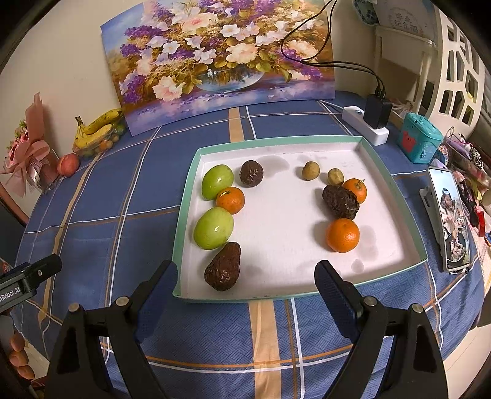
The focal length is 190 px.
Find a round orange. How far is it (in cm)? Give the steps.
Location: (230, 198)
Edges: (218, 192), (243, 206)
Size in pixels = sqrt((243 - 218)^2 + (206 - 192)^2) = 29 px
Physical size: about 3.5 cm
Distance from the camera = focal length * physical size / size in pixels = 190 * 3.5 / 29 = 22.9 cm
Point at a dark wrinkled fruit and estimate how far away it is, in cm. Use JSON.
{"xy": [222, 272], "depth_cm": 17.3}
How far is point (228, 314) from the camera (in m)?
0.17
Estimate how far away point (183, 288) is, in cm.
18.8
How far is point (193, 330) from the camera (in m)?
0.17
